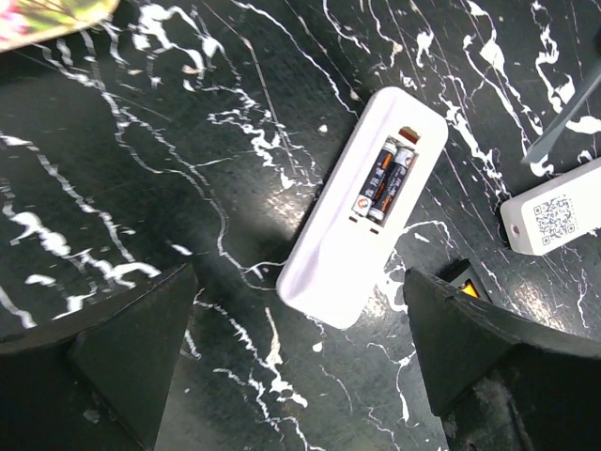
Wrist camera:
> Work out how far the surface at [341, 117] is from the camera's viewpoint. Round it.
21 cm
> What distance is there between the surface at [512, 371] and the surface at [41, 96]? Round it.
22 cm
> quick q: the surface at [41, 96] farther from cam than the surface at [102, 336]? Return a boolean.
True
